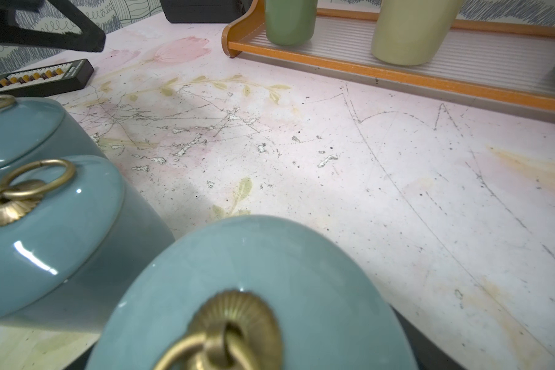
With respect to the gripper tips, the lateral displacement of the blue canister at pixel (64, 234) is 7.8 cm to the left.
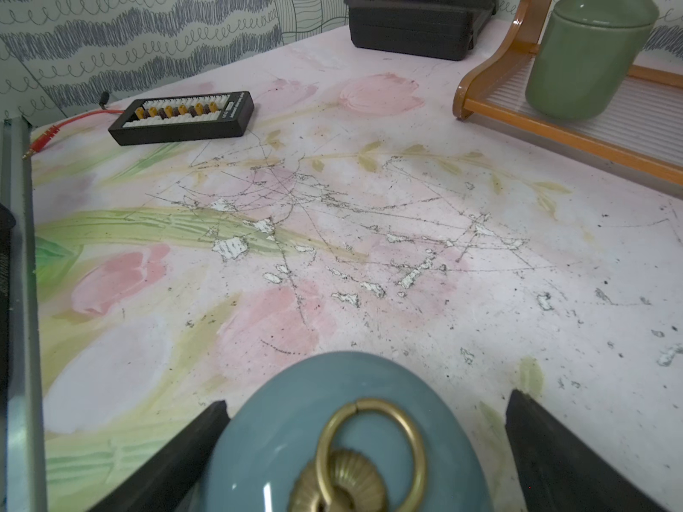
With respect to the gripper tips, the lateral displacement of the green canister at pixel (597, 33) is 17.6 cm to the right.
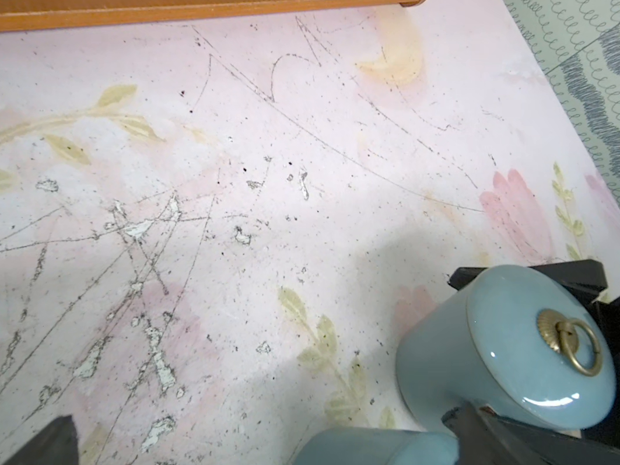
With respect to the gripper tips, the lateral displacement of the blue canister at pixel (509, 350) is 11.9 cm to the right.
